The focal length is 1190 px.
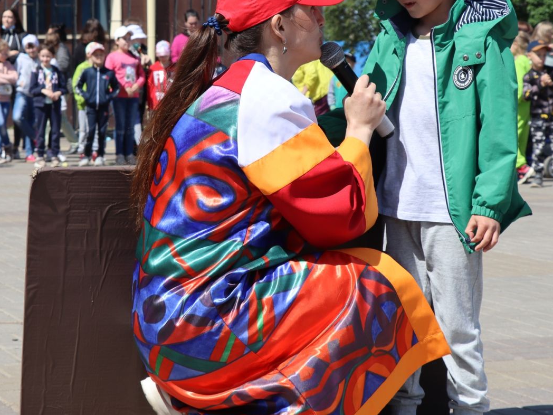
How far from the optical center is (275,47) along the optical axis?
13.1ft

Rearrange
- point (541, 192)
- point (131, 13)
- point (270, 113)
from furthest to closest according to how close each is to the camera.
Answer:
point (131, 13)
point (541, 192)
point (270, 113)

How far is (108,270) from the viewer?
429 cm

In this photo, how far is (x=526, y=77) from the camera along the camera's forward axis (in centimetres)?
1410

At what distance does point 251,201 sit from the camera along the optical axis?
3823 millimetres

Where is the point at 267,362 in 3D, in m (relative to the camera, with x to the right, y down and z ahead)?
(-0.03, 0.50, 3.83)

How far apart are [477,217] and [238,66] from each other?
927 millimetres

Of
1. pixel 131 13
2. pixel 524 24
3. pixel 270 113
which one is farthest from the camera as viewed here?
pixel 131 13

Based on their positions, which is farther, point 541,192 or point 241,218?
point 541,192

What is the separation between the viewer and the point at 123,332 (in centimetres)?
434

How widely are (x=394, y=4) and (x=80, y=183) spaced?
129 cm

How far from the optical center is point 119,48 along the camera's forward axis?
17376 mm

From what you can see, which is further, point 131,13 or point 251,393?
point 131,13

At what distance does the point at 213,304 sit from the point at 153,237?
33cm

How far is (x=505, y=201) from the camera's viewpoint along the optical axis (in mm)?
3936

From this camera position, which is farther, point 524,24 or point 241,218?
point 524,24

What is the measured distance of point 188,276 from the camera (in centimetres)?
384

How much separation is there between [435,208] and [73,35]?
16.3 m

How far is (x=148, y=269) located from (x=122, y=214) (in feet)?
1.34

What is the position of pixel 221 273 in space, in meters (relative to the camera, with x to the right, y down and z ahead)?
(-0.17, 0.21, 3.81)

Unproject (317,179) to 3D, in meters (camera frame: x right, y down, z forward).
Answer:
(0.13, -0.09, 3.73)

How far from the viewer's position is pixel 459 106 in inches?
159

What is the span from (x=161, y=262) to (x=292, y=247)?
0.43 meters
